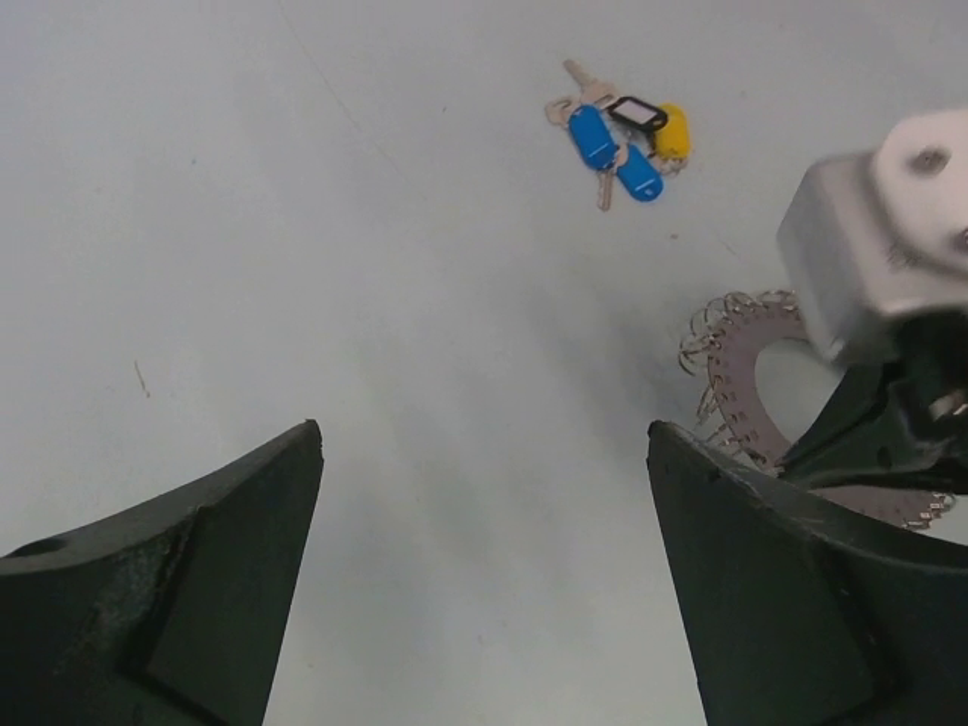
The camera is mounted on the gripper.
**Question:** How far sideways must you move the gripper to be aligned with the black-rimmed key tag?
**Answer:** 4.1 inches right

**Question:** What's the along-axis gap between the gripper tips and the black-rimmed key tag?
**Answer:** 12.0 inches

